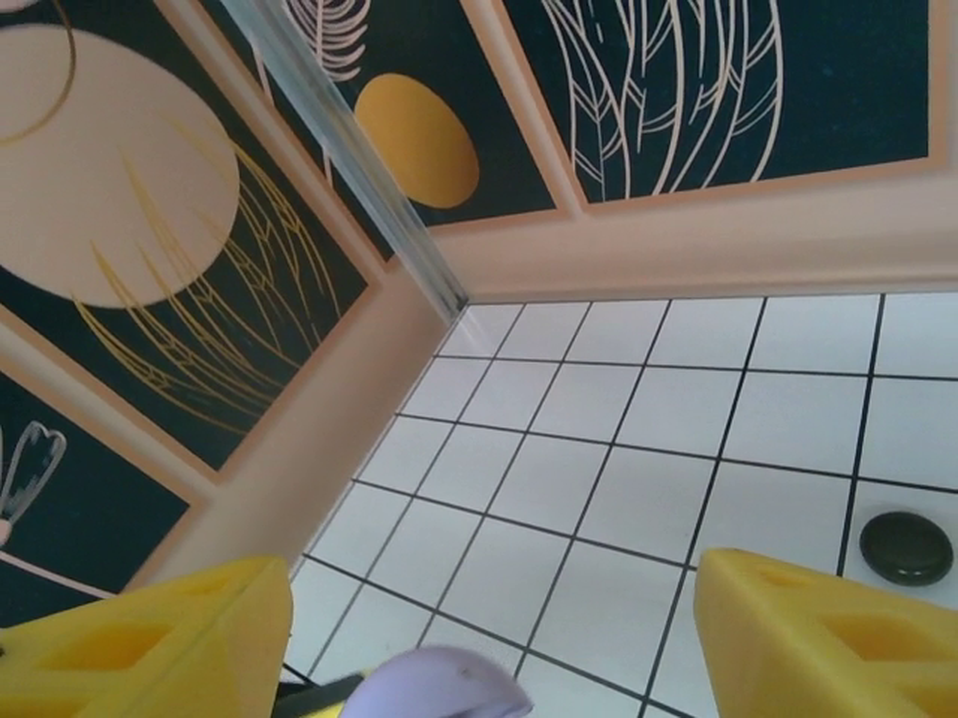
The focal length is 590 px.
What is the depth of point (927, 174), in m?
0.477
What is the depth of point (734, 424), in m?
0.516
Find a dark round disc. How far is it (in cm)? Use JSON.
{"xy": [904, 546], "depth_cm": 37.6}
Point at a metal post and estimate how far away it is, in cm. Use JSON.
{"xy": [359, 163], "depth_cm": 76.1}
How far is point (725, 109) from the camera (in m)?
0.515
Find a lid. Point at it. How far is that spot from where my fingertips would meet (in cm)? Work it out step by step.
Where the fingertips would meet: at (491, 583), depth ≈ 9.3 cm
Lid: at (436, 690), depth ≈ 12.0 cm
Forward = object depth - fingertip depth = 12.0 - 9.3 = 2.7 cm
Right of the fingertips ≈ -1.1 cm
Down from the fingertips ≈ 3.2 cm
Total distance = √(forward² + right² + down²) = √(2.7² + (-1.1)² + 3.2²) = 4.3 cm
